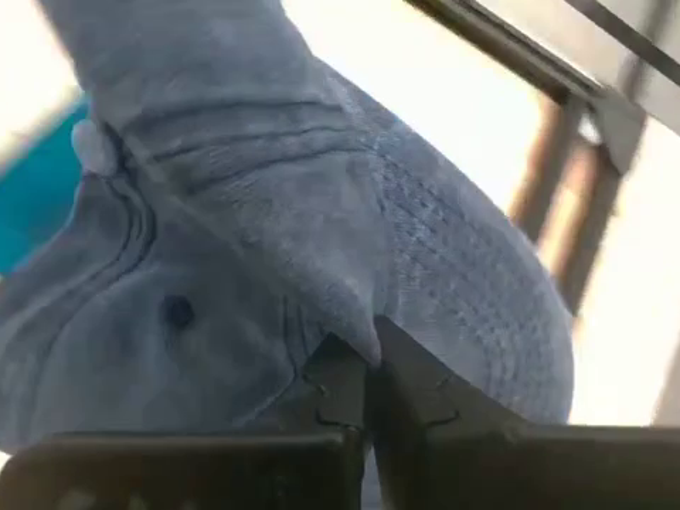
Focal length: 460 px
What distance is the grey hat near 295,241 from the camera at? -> 10.8 cm
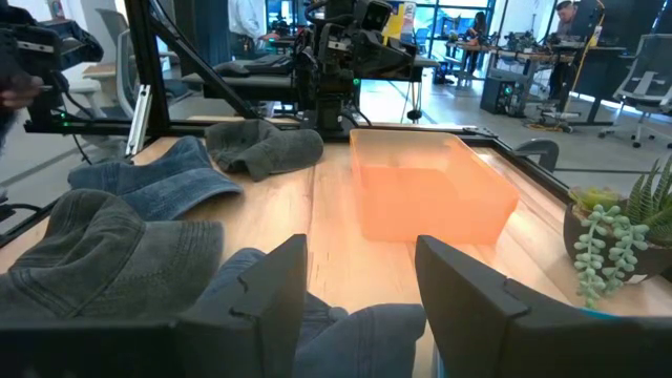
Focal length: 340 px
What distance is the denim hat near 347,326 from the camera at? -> 21.6 cm
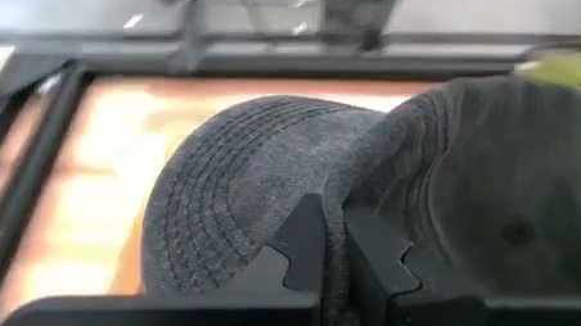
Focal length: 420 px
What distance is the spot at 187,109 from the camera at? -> 38.3 cm
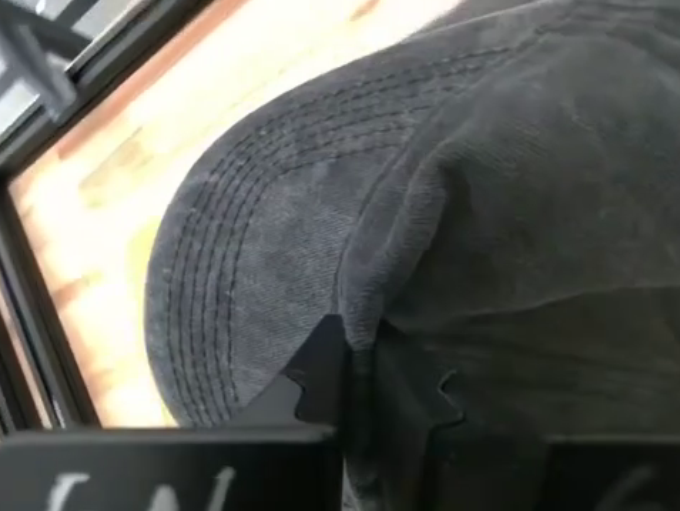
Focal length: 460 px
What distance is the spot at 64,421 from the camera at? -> 30.1 cm
